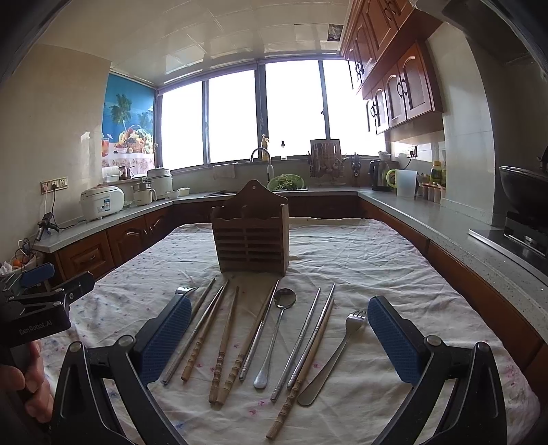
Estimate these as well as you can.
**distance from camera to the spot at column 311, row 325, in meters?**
Roughly 0.268 meters.

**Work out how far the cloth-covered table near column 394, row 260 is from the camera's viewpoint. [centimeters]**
Roughly 42.0 centimeters.

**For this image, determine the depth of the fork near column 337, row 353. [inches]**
Roughly 8.3 inches.

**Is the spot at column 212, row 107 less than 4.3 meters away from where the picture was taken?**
Yep.

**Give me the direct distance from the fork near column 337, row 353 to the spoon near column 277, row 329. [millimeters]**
Roughly 89 millimeters.

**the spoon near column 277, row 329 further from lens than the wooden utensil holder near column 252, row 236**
Nope.

